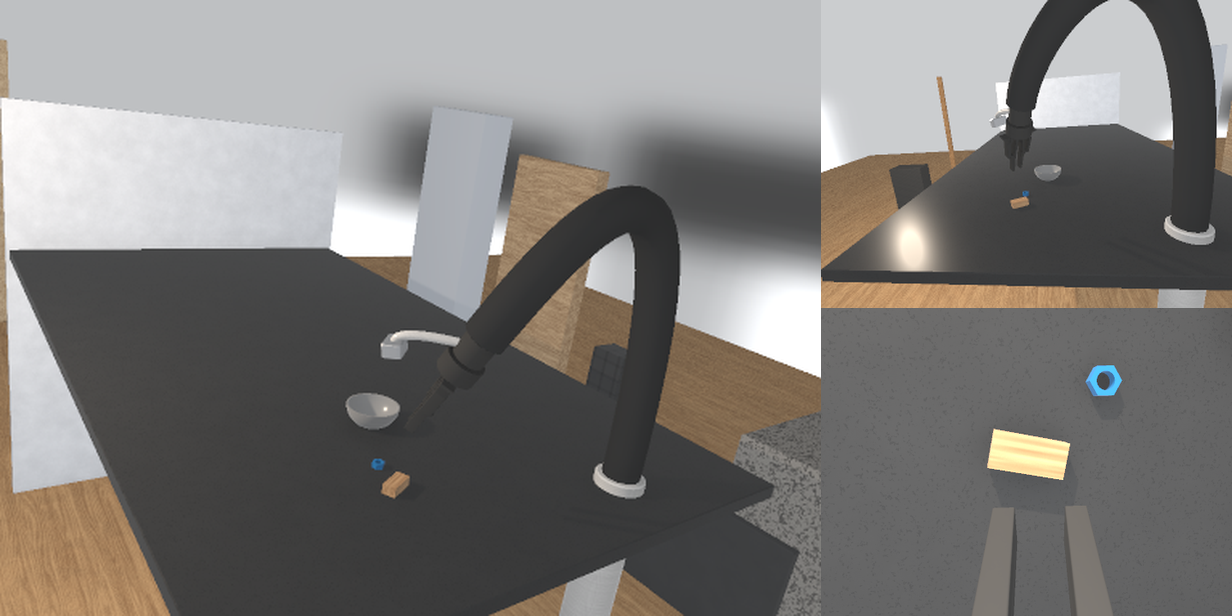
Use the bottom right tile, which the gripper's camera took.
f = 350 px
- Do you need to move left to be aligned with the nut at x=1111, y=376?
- no
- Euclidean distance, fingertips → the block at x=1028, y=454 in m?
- 0.107 m
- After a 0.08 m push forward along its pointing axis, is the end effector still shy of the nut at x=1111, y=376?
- yes
